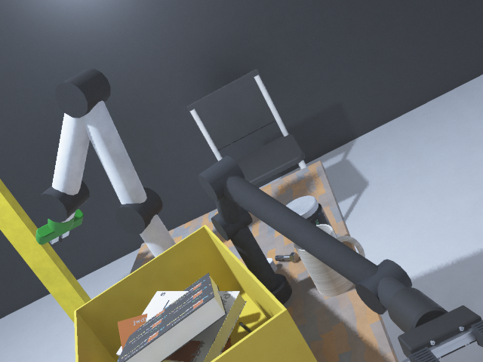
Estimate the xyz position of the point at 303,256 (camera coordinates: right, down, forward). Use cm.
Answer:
(10.9, 13.2, 86.5)

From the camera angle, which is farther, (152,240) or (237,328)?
(152,240)

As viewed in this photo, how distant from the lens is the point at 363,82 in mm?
3282

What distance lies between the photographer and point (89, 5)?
118.80 inches

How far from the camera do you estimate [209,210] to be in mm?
3533

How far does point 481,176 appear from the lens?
229.1 cm

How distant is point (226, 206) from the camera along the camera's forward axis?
2.719ft

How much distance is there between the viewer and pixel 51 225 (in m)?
1.274

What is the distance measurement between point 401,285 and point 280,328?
0.539 ft

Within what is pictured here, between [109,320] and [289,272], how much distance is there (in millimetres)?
371

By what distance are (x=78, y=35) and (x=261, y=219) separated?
272.0 centimetres

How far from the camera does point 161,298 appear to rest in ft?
2.851

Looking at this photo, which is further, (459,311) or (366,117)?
(366,117)

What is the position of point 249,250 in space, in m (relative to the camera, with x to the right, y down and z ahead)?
(0.015, 0.126, 0.904)

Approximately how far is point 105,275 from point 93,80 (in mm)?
2622

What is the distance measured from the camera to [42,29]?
3.049 metres

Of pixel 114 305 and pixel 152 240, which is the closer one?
pixel 114 305

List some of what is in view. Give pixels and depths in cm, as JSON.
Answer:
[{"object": "book", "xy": [176, 323], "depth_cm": 65.4}]
